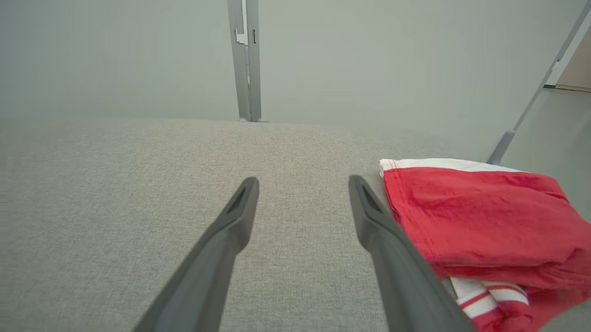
Which would the camera see as farther away: pixel x=309, y=171 or the red garment at pixel x=480, y=217?
pixel x=309, y=171
What is the depth value of pixel x=399, y=167? Use millimeters.
285
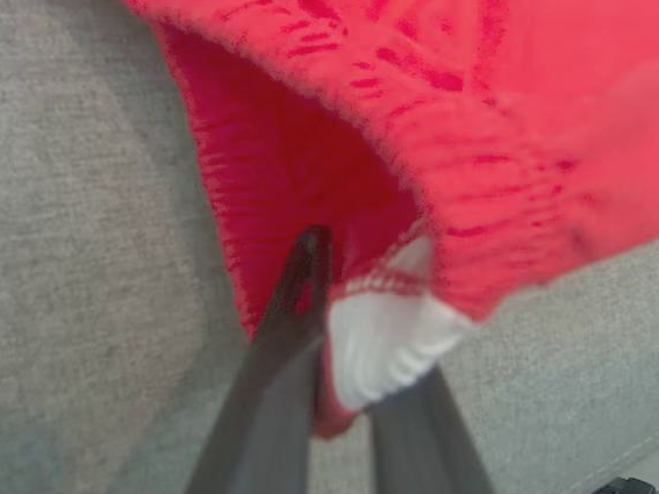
Which would the camera see as farther away: pixel x=194, y=260 or pixel x=463, y=8?
pixel x=463, y=8
What is the depth value of pixel x=487, y=416? Use millimeters.
149
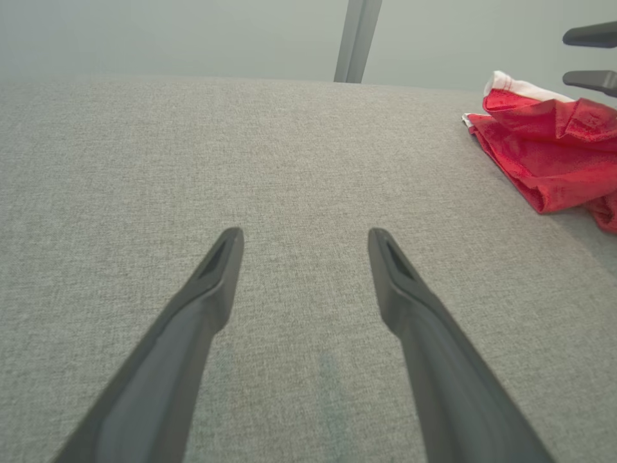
Which would the camera see as farther away: pixel x=198, y=330 or pixel x=135, y=133?
pixel x=135, y=133
What is the depth value of the layers at pixel x=578, y=148? Use millimeters.
250
